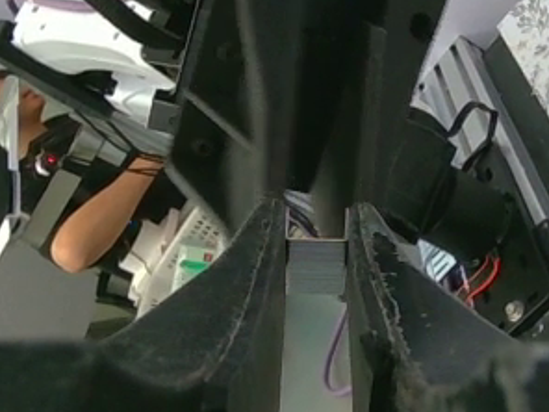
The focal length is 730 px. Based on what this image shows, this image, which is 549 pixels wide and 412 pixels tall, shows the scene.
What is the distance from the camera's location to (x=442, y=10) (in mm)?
200

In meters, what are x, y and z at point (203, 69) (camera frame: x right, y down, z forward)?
(-0.021, -0.040, 0.213)

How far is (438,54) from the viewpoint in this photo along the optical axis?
2.700ft

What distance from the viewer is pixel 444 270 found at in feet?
2.06

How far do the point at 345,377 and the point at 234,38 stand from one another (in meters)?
0.53

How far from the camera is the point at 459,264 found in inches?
23.60

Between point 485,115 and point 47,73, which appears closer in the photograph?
point 47,73

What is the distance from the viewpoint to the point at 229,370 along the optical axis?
0.219ft

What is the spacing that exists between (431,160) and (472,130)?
0.19 m

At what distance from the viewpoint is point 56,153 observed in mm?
904

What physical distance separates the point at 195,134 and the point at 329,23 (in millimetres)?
52

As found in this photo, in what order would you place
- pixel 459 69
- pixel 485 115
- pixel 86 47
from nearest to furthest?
pixel 86 47 → pixel 485 115 → pixel 459 69

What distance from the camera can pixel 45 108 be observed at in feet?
2.86

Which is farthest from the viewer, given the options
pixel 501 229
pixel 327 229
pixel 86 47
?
pixel 501 229

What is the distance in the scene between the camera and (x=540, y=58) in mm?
636

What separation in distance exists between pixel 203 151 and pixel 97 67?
13.27 inches

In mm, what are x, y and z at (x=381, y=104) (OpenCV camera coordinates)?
(27, -26, 183)

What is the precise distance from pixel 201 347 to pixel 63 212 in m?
0.93

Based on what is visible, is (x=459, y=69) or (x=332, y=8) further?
(x=459, y=69)

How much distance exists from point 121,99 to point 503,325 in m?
0.33

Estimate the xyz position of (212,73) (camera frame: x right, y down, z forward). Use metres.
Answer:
(-0.018, -0.039, 0.213)

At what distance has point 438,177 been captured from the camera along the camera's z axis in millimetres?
519

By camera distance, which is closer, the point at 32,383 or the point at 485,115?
the point at 32,383
